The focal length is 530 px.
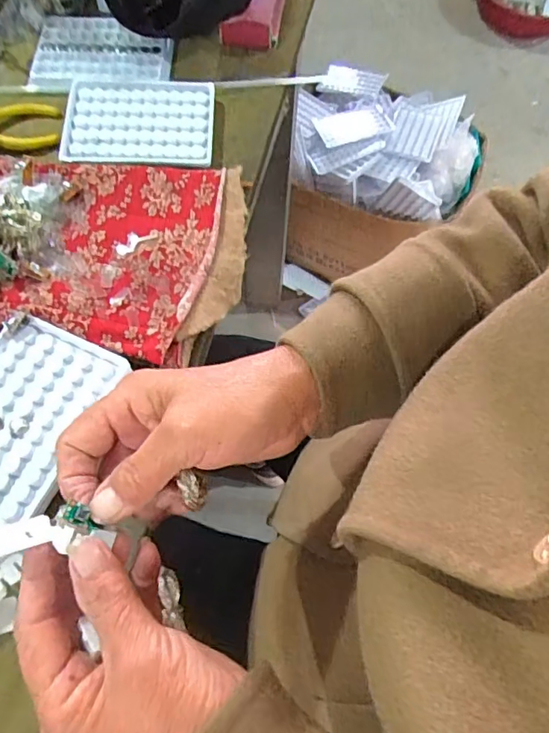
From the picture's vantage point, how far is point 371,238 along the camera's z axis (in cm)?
103.0

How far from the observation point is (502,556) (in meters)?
0.18

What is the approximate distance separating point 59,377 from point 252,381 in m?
0.18

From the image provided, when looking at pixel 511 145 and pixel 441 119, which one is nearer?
pixel 441 119

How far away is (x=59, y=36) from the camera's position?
1.669 ft

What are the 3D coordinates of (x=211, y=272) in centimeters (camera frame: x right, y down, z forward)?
(-4.8, -7.2, 40.3)

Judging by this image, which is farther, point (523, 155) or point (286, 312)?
point (523, 155)

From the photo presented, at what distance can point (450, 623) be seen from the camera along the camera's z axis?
0.601ft

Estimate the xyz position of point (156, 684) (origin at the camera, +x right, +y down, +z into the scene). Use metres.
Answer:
(-0.047, 0.126, 0.209)

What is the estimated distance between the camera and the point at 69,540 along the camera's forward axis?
238 millimetres

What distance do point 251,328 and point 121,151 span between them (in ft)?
2.45

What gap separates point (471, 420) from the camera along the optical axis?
0.724 feet

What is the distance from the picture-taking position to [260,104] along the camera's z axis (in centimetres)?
49.3

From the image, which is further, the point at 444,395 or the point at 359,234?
the point at 359,234

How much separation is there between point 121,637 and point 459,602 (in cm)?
13.5

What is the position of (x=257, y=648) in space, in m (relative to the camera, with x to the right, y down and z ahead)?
(-0.012, 0.207, 0.388)

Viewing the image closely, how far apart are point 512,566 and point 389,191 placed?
0.84m

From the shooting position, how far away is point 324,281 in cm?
122.1

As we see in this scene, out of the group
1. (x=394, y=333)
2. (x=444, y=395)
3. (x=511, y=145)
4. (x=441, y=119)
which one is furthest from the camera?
(x=511, y=145)

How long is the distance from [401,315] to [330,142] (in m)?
0.88

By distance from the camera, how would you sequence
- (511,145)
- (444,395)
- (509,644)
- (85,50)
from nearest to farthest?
(509,644) → (444,395) → (85,50) → (511,145)

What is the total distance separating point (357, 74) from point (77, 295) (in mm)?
910

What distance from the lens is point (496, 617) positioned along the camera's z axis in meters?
0.18
